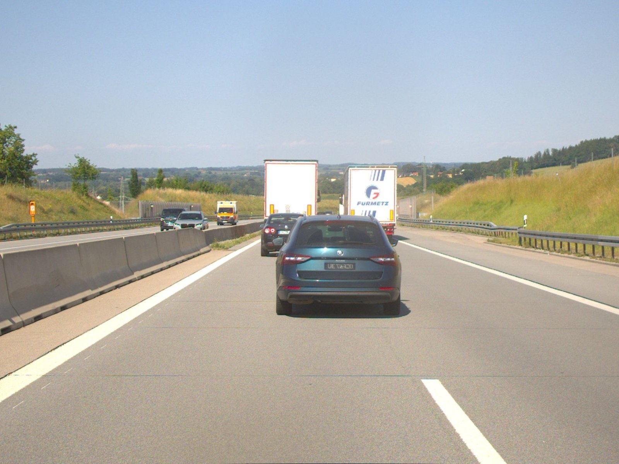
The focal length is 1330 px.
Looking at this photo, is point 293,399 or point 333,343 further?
point 333,343

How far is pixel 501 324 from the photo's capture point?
710 inches

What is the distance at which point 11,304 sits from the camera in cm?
1730

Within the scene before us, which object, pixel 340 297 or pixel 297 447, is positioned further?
pixel 340 297

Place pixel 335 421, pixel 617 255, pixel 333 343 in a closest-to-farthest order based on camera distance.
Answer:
pixel 335 421 → pixel 333 343 → pixel 617 255

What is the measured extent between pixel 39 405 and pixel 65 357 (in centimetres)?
344

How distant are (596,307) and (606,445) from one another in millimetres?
12767

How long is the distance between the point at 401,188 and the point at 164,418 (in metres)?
59.7

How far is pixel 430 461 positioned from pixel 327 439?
3.13 feet

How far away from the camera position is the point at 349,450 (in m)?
8.53

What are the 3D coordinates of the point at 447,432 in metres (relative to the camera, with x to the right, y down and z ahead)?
(0.96, 1.38, 9.17)

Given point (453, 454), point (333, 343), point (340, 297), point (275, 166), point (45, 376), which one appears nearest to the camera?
point (453, 454)

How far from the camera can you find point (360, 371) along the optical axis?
1268 cm

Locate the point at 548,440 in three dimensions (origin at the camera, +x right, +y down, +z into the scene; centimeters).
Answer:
(159, 138, 883)

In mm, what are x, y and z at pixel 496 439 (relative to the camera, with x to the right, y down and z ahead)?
(1265, 1389, 8948)

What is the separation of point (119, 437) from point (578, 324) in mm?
10224

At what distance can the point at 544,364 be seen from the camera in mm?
13356

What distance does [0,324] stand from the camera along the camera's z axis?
53.4 ft

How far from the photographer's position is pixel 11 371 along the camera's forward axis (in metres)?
12.7

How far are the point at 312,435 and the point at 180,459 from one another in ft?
3.81

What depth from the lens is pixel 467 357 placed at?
45.9ft

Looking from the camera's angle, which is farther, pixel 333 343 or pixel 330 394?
pixel 333 343

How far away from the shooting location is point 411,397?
36.3 feet
